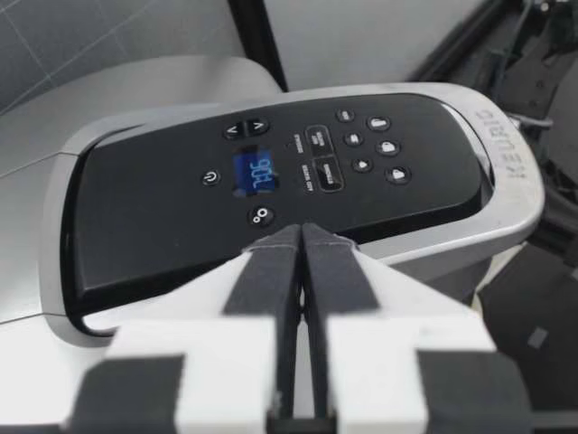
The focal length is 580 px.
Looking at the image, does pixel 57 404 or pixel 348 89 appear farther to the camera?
pixel 348 89

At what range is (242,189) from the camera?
0.795 ft

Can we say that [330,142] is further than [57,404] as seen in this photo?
Yes

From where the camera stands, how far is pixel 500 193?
241 millimetres

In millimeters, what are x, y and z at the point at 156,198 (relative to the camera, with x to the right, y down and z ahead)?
(-64, -7, 246)

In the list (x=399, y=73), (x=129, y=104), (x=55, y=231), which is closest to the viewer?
(x=55, y=231)

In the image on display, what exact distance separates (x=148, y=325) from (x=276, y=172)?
7.17 inches

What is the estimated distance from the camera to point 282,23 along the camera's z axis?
470 mm

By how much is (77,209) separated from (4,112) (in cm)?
14.1

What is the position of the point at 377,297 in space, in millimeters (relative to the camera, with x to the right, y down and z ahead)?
(10, 11, 77)

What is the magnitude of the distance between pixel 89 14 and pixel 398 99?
209 mm

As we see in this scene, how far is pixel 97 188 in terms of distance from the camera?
256mm

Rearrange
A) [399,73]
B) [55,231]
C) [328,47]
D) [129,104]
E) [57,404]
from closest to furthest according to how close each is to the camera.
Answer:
[57,404] < [55,231] < [129,104] < [328,47] < [399,73]

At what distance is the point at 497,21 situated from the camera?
2.305ft

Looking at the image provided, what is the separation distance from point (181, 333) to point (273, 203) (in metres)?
0.172

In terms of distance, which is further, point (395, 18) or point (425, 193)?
point (395, 18)

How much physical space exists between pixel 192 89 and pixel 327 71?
262 millimetres

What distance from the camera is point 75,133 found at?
0.292 metres

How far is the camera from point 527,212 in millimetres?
236

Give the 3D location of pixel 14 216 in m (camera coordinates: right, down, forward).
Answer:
(-0.134, 0.001, 0.263)

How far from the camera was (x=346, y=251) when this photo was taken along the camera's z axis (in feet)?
0.337

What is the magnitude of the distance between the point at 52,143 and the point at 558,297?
0.430m

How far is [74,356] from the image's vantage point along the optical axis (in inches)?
8.35
